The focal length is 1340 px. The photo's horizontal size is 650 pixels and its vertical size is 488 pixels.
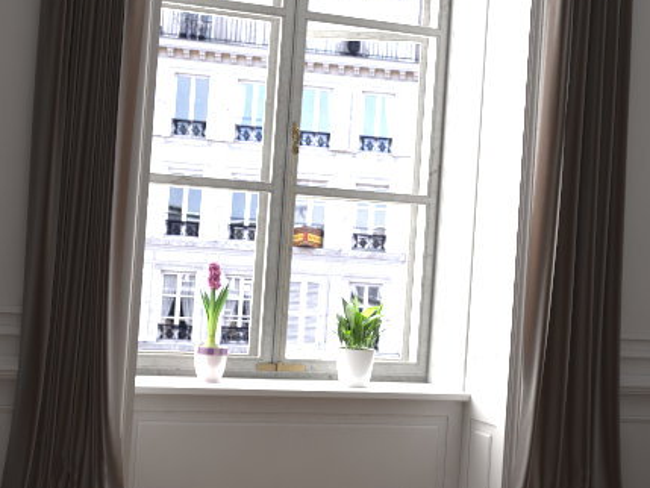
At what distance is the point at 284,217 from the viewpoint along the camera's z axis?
559 centimetres

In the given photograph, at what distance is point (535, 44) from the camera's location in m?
5.24

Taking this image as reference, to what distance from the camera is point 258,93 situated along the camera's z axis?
8.54 meters

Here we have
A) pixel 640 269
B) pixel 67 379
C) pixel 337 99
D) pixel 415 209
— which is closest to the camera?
pixel 67 379

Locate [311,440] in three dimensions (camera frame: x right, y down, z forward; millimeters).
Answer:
(-54, 774, 5315)

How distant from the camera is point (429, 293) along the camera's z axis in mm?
5837

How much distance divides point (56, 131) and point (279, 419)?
1.50 m

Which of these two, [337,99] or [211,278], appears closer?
[211,278]

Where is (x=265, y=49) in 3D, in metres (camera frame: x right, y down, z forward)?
(-0.38, -1.25, 8.55)

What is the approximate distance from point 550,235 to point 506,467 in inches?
36.2

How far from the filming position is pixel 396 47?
28.6 feet

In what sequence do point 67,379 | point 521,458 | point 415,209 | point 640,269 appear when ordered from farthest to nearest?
point 415,209 → point 640,269 → point 521,458 → point 67,379

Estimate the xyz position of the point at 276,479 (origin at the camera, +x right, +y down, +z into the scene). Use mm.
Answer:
(-190, 920, 5265)

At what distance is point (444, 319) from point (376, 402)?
1.78 feet

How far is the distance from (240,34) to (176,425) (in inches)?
155

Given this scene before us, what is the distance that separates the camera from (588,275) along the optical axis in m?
5.17

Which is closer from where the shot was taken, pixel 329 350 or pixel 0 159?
pixel 0 159

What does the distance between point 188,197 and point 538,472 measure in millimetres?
3843

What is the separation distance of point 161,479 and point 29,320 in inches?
38.4

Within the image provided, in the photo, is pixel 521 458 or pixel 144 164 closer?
pixel 144 164

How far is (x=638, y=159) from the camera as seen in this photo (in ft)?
17.9

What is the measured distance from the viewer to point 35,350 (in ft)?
14.6

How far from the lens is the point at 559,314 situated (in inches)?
203
